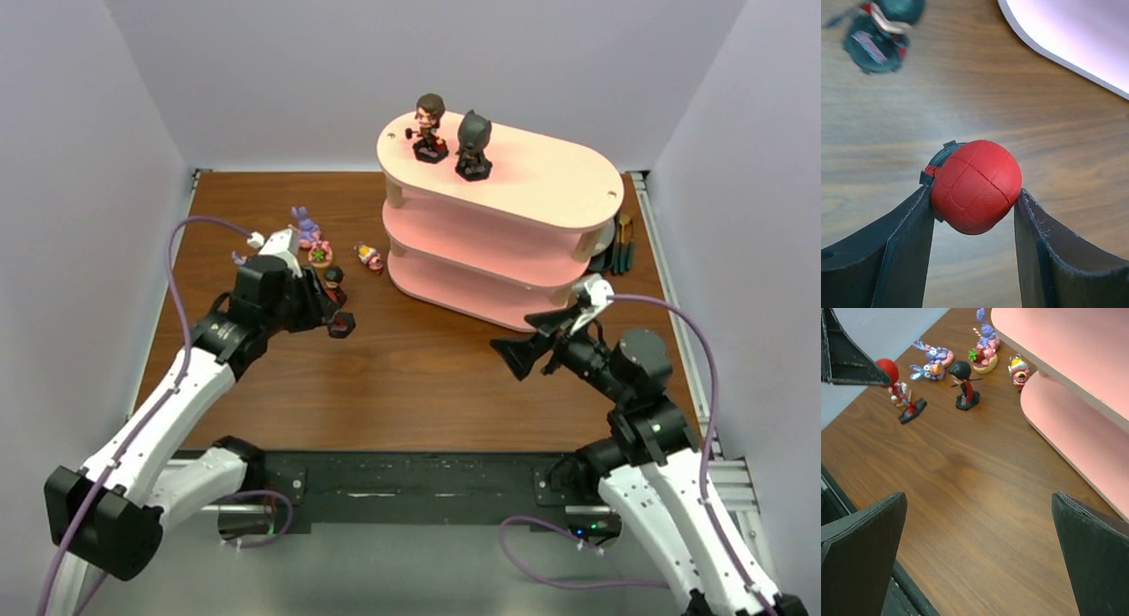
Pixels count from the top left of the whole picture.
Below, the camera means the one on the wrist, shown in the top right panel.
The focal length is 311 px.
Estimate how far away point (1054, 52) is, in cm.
33.9
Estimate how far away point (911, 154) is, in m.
0.302
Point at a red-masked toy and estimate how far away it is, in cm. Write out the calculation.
Pixel: (974, 186)
Edges: (944, 220), (1000, 145)
Apparent span = sqrt((1000 - 944)^2 + (220 - 145)^2) = 94 px
Physical span ≈ 3.8 cm
Distance from the camera = focal length * physical span / apparent span = 311 * 3.8 / 94 = 12.6 cm
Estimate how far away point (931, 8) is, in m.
0.310
